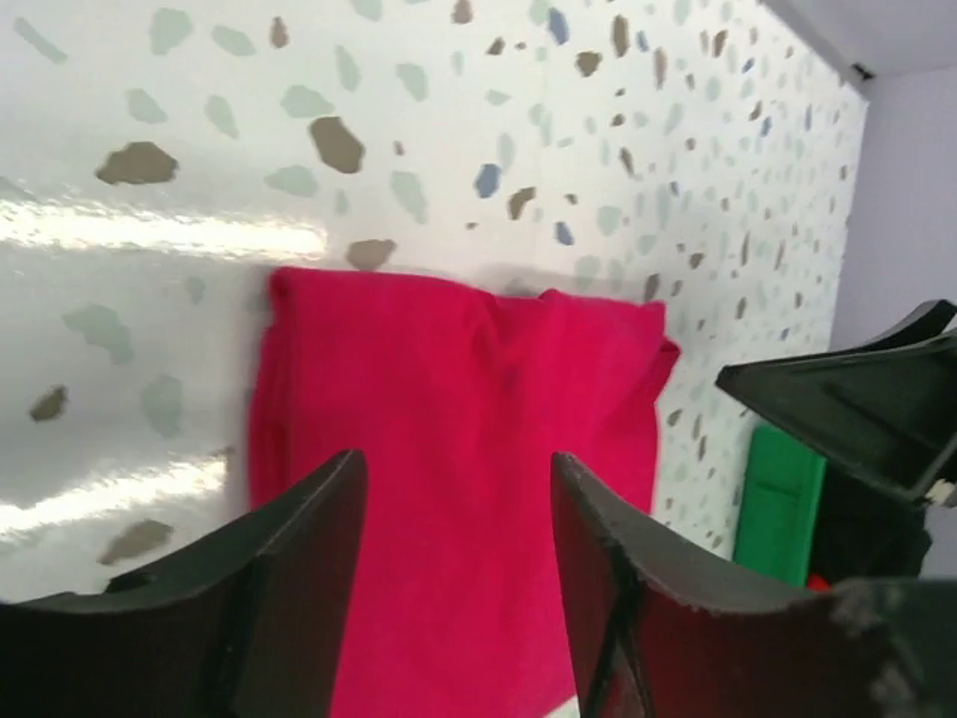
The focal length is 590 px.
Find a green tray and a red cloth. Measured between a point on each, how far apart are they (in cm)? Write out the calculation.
Green tray: pixel (785, 471), depth ≈ 48.8 cm
Red cloth: pixel (456, 382), depth ≈ 22.4 cm
Gap across the image ≈ 27.6 cm
Depth gap = 48.8 - 22.4 = 26.4 cm
Straight-line distance = √(gap across the image² + depth gap²) = √(27.6² + 26.4²) = 38.2 cm
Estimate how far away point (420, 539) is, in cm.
22.1
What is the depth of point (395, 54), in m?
0.20
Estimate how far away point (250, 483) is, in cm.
19.1
